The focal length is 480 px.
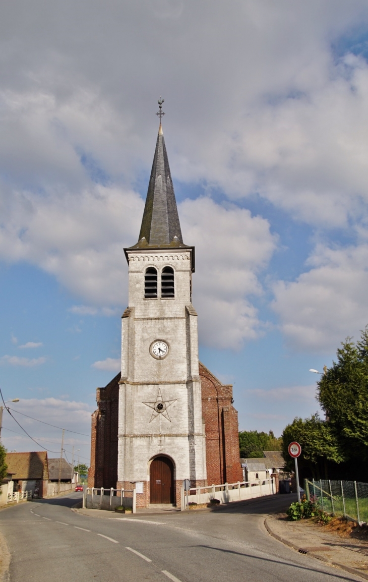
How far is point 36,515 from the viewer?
84.5 feet

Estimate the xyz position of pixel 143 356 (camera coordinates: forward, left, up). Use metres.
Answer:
(28.64, 2.41, -3.93)

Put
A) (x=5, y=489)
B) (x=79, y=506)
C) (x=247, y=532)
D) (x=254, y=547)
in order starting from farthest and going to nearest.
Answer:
1. (x=5, y=489)
2. (x=79, y=506)
3. (x=247, y=532)
4. (x=254, y=547)

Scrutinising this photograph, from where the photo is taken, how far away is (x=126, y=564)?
9.14m

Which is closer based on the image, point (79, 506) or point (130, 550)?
point (130, 550)

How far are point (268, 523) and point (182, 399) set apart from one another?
38.5ft

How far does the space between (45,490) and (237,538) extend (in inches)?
2016

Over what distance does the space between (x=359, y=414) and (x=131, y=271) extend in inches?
673

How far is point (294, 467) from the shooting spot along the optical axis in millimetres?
20266

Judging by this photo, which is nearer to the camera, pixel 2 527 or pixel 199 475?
pixel 2 527

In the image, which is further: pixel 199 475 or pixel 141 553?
pixel 199 475

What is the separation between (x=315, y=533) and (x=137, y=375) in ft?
53.2

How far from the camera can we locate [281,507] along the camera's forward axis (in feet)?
76.1

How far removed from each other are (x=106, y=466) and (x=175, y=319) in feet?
32.3

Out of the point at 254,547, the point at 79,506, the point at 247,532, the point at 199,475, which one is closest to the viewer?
the point at 254,547

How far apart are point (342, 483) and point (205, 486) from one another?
13117 mm

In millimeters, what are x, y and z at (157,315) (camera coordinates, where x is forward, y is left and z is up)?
(29500, 1641, -1516)

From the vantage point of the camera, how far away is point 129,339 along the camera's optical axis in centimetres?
2841

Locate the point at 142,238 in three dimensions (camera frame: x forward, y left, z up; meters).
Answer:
(31.83, 2.75, 3.49)

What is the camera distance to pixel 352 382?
66.6ft

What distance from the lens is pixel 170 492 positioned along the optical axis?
26.5 metres

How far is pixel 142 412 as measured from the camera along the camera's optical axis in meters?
27.3

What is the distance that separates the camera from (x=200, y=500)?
81.1 ft
